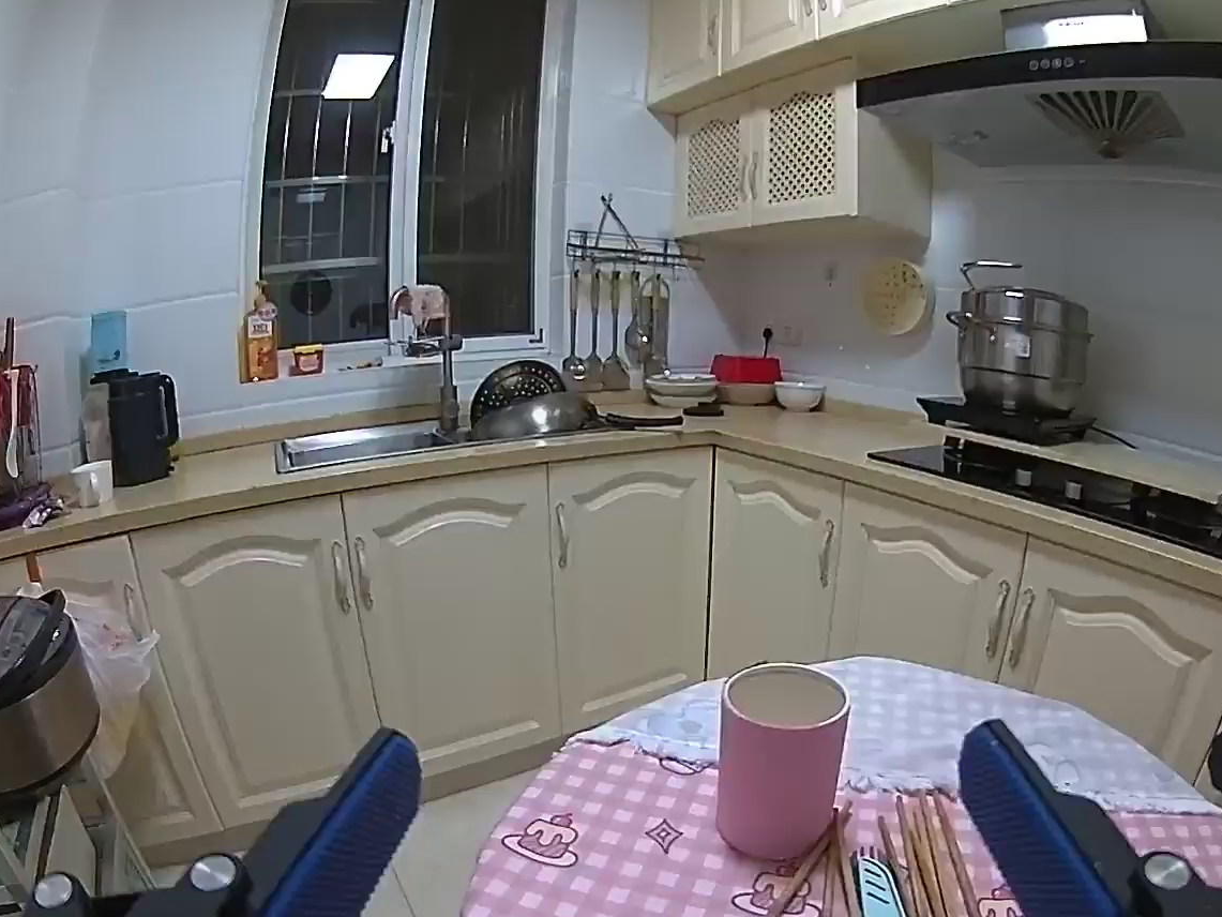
width across the pink cup	7.6 cm.
the pink cup observed depth	38.3 cm.
